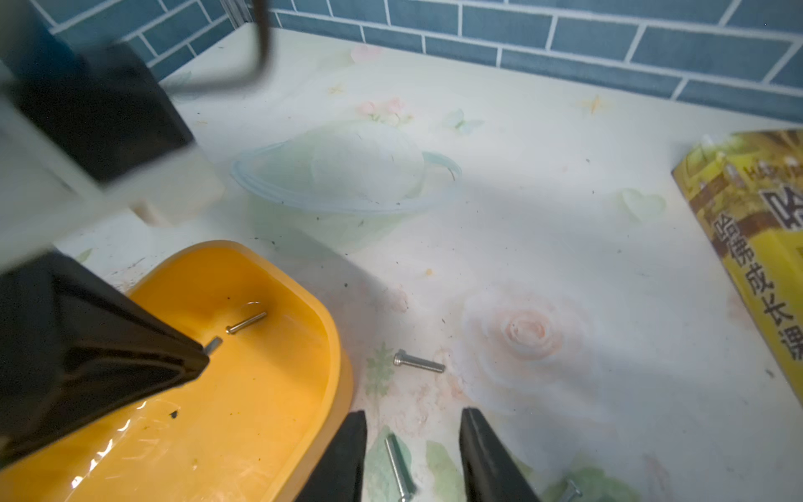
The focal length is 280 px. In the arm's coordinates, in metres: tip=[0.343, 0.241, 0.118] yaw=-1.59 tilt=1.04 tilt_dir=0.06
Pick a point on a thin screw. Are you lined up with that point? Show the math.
Thin screw: at (249, 321)
Where the gripper would land if it went straight down: (428, 438)
Gap right in the picture: about -0.149 m
Gap up in the picture: about 0.078 m
Picture right, in the arm's axes = (cos(yaw), sin(yaw)) = (cos(-1.59), sin(-1.59)) = (-0.019, -1.000)
Picture up, in the arm's axes = (-sin(yaw), cos(yaw)) = (1.000, -0.019)
Move = gap right * picture right + gap up * picture up = -0.149 * (-0.019, -1.000) + 0.078 * (1.000, -0.019) = (0.081, 0.148) m
Goal = tip + move = (0.343, 0.241) + (0.081, 0.148) = (0.424, 0.389) m
Length of the move = sqrt(0.081^2 + 0.148^2) = 0.169 m
Lined up (within 0.02 m)? 0.169 >= 0.02, so no
